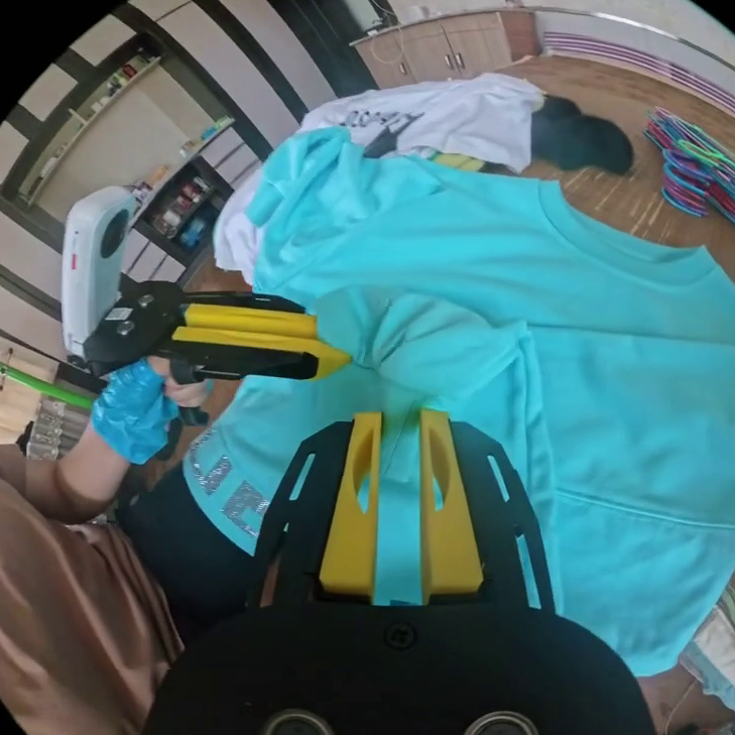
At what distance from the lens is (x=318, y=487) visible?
0.080 meters

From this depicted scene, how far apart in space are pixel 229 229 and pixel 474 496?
0.764 metres

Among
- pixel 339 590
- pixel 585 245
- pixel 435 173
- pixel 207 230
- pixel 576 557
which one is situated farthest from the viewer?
pixel 207 230

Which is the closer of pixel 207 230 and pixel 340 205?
pixel 340 205

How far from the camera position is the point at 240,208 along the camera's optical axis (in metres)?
0.603

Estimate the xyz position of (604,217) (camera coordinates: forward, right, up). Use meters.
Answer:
(0.275, 0.312, 0.226)

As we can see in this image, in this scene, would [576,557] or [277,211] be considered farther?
[277,211]

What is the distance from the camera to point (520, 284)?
0.868ft

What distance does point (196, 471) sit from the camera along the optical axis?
0.298 metres

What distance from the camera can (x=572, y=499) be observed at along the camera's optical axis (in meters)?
0.162

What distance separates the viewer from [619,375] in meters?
0.181

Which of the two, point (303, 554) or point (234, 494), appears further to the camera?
point (234, 494)

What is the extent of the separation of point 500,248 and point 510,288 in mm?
66

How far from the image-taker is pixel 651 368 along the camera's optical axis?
0.166m

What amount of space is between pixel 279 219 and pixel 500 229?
0.309 m

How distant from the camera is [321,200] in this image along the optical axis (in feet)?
1.254

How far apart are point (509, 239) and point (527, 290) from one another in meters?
0.085

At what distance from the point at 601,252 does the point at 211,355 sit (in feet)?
1.279

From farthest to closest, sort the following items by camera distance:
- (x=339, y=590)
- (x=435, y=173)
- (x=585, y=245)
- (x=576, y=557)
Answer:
(x=435, y=173)
(x=585, y=245)
(x=576, y=557)
(x=339, y=590)

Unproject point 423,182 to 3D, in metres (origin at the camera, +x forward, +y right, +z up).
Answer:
(0.346, 0.069, 0.257)

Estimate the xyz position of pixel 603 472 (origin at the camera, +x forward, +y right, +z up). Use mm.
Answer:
(157, 181, -74)

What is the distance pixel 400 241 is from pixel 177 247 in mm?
3339

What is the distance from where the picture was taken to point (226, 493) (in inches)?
11.14
